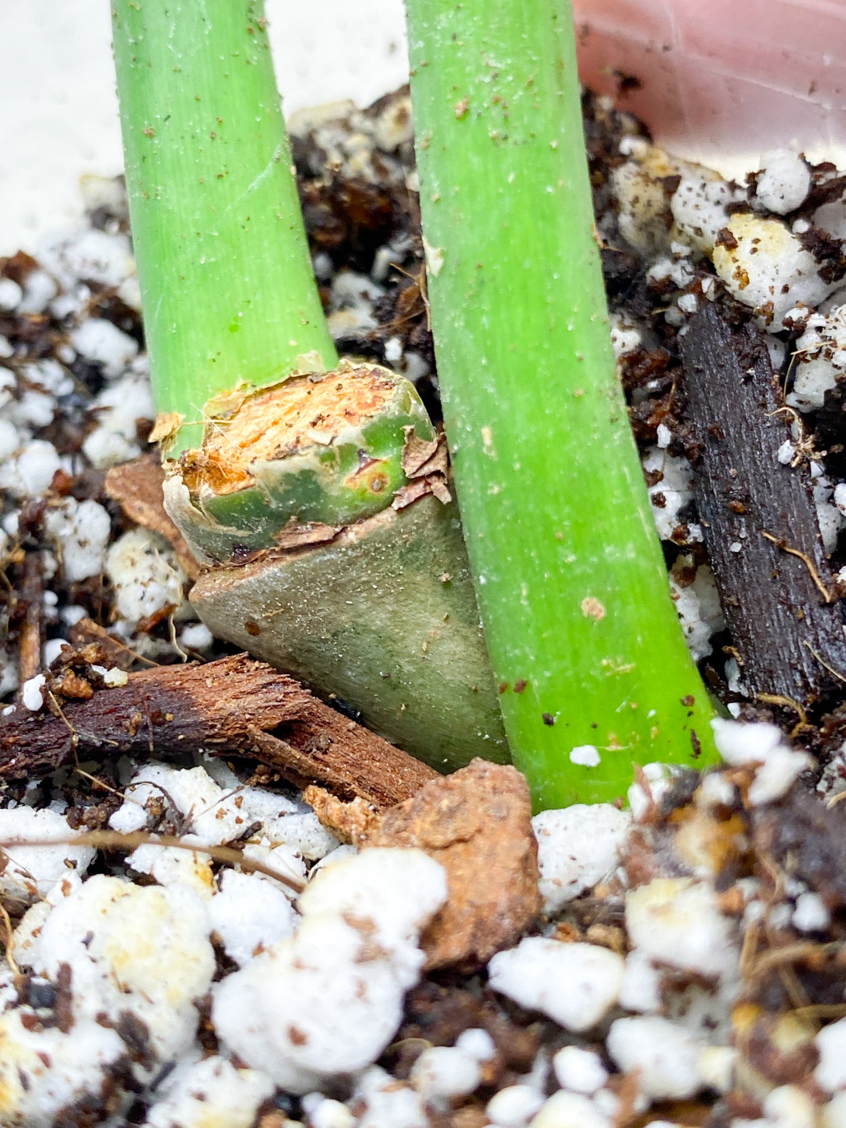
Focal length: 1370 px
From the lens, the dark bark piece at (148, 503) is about 12 centimetres away.
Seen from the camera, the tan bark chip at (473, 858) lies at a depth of 8 centimetres.
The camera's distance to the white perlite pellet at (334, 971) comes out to 7 centimetres.
